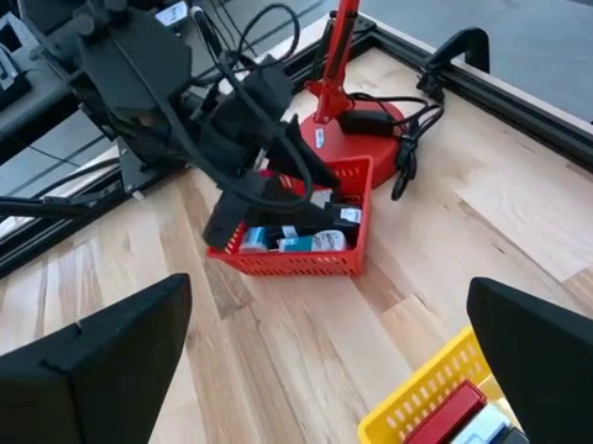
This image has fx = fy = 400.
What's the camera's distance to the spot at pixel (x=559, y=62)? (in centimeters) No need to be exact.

roughly 165 cm

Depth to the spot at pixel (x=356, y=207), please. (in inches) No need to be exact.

roughly 15 in

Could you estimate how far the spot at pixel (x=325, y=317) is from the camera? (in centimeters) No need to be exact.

roughly 36 cm

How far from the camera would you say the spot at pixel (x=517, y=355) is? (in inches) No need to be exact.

roughly 3 in

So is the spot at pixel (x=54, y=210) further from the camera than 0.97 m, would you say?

no

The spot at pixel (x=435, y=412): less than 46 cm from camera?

yes

